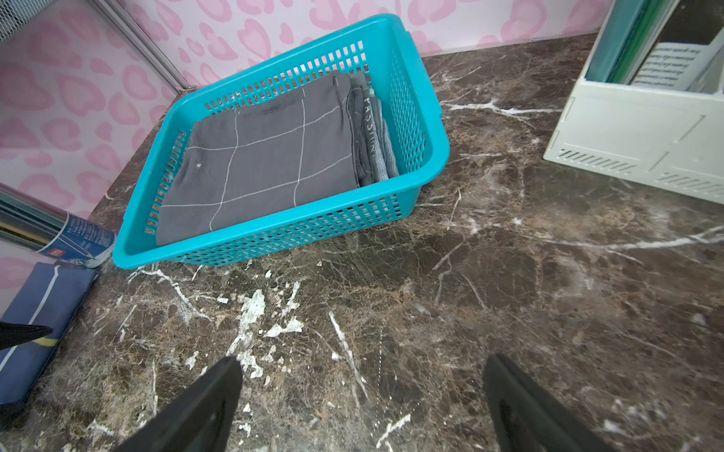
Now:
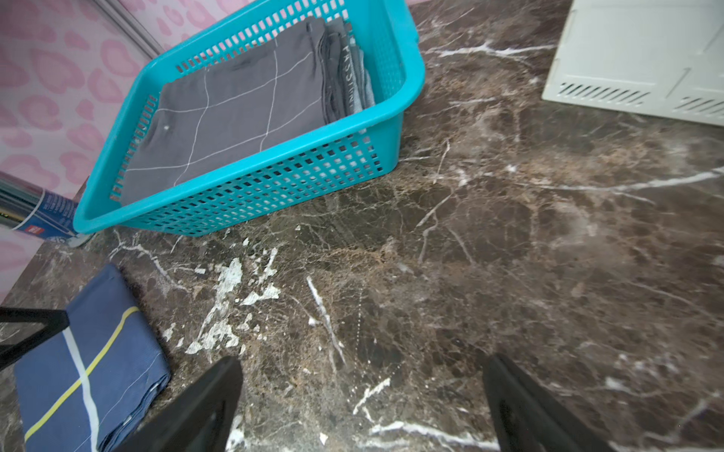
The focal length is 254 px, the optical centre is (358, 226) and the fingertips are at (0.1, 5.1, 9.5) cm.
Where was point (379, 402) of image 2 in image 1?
[401, 437]
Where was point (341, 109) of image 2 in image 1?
[366, 161]
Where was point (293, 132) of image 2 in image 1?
[326, 184]
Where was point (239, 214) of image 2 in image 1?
[265, 249]
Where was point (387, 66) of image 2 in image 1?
[408, 126]
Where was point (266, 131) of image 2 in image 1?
[297, 178]
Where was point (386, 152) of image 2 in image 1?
[407, 203]
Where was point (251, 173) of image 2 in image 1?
[289, 224]
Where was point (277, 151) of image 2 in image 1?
[316, 207]
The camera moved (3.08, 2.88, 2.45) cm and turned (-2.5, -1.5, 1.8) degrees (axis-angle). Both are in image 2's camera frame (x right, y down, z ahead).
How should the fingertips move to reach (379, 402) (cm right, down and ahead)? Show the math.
Same point in image 1: (401, 437)
Lens distortion: small
With the camera's turn undone = (401, 437) rotated by (2.5, 1.5, -1.8) degrees = (413, 418)
Disparity in x = 413 - 379 = 34 px
Pixels from centre = 413 - 358 = 55 px
Depth = (focal length · move right - pixels from centre · move ahead) / disparity = (254 · 3.08 - 55 · 2.45) / 34 = (782.32 - 134.75) / 34 = 647.57 / 34 = 19.0 cm
Right of the camera ≈ 1.6 cm
Down from the camera ≈ 12.3 cm
From the fingertips = (right, down, depth) - fingertips = (1.6, 12.3, 19.0) - (0.1, 5.1, 9.5) = (1.5, 7.2, 9.5) cm
Would closing now pinch that exact spot? no
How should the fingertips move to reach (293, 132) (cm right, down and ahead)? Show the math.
Same point in image 1: (326, 184)
Lens distortion: small, but non-square pixels can throw off triangulation
Estimated depth ≈ 22.8 cm
Right of the camera ≈ -5.8 cm
Down from the camera ≈ -7.9 cm
From the fingertips = (right, down, depth) - fingertips = (-5.8, -7.9, 22.8) - (0.1, 5.1, 9.5) = (-5.9, -13.0, 13.3) cm
Would closing now pinch that exact spot? no
